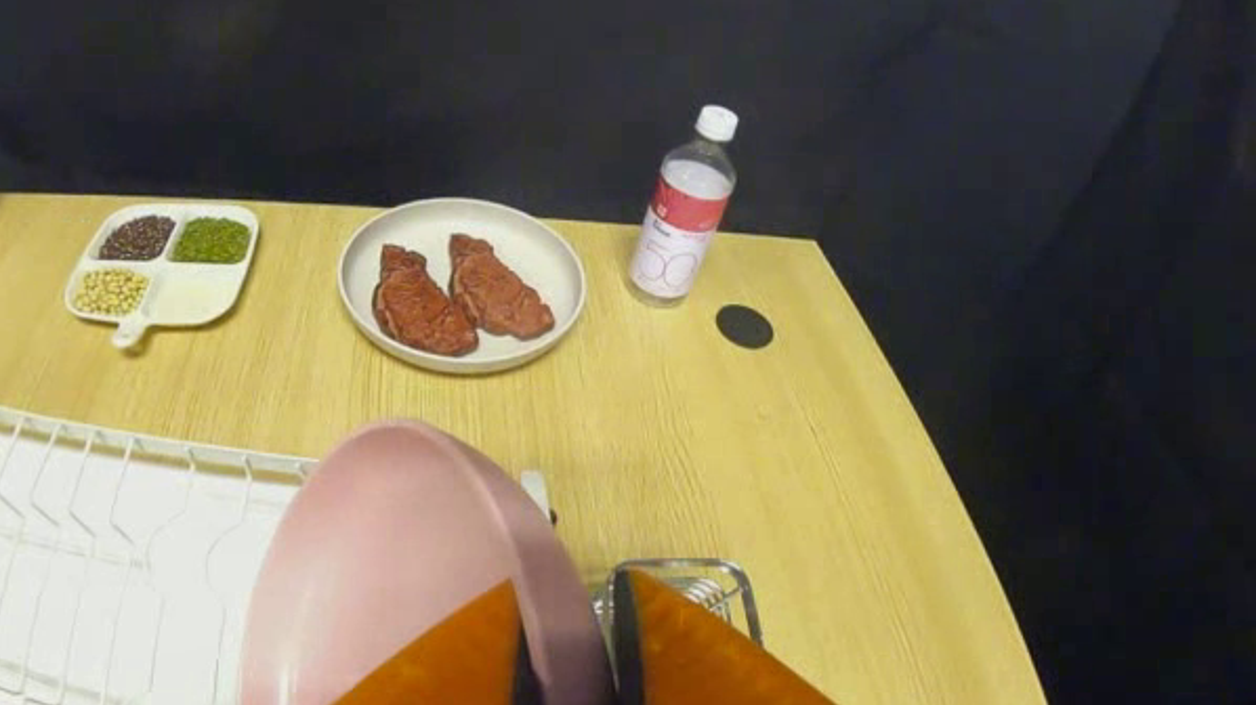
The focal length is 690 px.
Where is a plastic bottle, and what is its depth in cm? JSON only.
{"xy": [698, 175], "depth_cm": 48.2}
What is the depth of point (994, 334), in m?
0.862
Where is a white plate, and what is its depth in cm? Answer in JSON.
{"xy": [419, 223], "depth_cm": 56.0}
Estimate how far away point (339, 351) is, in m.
0.460
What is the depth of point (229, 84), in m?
0.544
